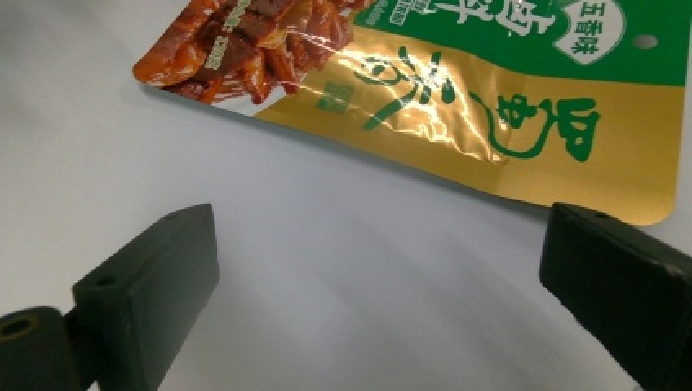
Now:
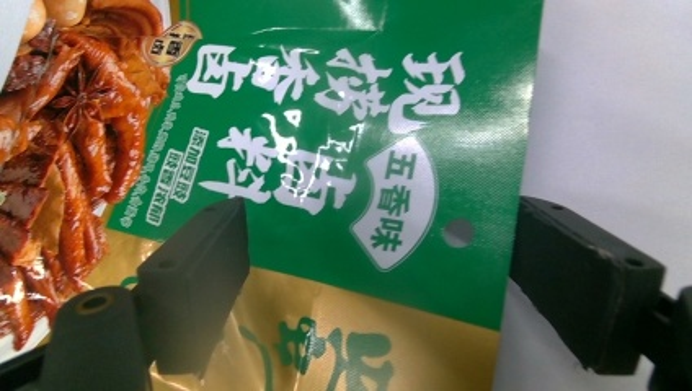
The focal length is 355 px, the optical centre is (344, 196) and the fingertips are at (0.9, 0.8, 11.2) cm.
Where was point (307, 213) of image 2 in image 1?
[517, 34]
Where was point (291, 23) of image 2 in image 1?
out of view
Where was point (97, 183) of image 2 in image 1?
out of view
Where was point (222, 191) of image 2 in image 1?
[455, 10]
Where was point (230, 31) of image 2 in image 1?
out of view
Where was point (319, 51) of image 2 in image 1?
out of view
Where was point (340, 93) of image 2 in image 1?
out of view
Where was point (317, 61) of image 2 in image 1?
out of view
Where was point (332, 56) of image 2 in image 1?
out of view
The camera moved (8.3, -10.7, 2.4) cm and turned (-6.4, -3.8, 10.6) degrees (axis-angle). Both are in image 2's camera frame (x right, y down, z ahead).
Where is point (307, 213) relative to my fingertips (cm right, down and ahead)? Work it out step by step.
Same point in image 1: (517, 34)
Lens distortion: small
Corrected for the turn = (517, 34) rotated by (6.4, 3.8, -10.6) degrees = (519, -59)
Shift in y = -59 - 213 = -272 px
Pixels from centre = -59 - 196 = -255 px
Depth = (focal length * move down - pixels from centre * move ahead) / shift = (355 * (-10.7) - (-255) * 2.4) / (-272) = (-3798.5 - (-612)) / (-272) = -3186.5 / (-272) = 11.7 cm
Right of the camera = (x - centre x) * depth / focal length = (307 - 344) * 11.7 / 355 = -1.2 cm
Down from the camera = (y - centre y) * depth / focal length = (213 - 196) * 11.7 / 355 = 0.6 cm
Offset = (right, down, depth) - fingertips = (-1.2, 0.6, 11.7) - (0.9, 0.8, 11.2) = (-2.1, -0.2, 0.5) cm
Would the fingertips close on that exact spot? maybe
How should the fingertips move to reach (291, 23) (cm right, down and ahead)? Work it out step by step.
Same point in image 1: out of view, so can't triangulate
Depth: about 13.5 cm
Right of the camera = (x - centre x) * depth / focal length = (291 - 344) * 13.5 / 355 = -2.0 cm
Down from the camera = (y - centre y) * depth / focal length = (23 - 196) * 13.5 / 355 = -6.6 cm
Offset = (right, down, depth) - fingertips = (-2.0, -6.6, 13.5) - (0.9, 0.8, 11.2) = (-2.9, -7.4, 2.3) cm
Would the fingertips close on that exact spot? no
